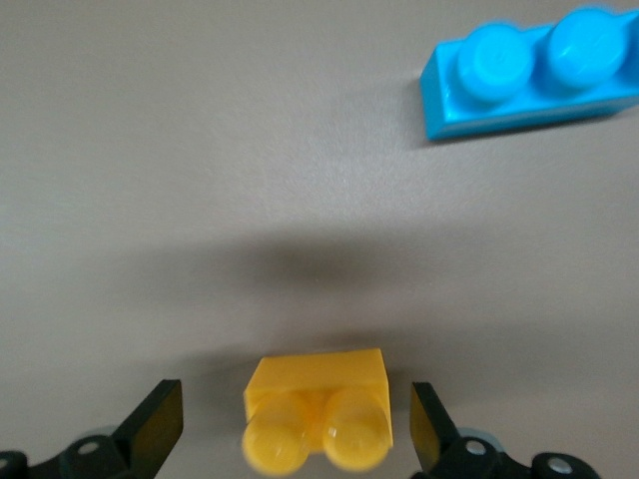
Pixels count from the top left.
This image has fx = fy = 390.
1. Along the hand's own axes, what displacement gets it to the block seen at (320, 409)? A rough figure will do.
Right 10 millimetres, down 7 millimetres, back 3 millimetres.
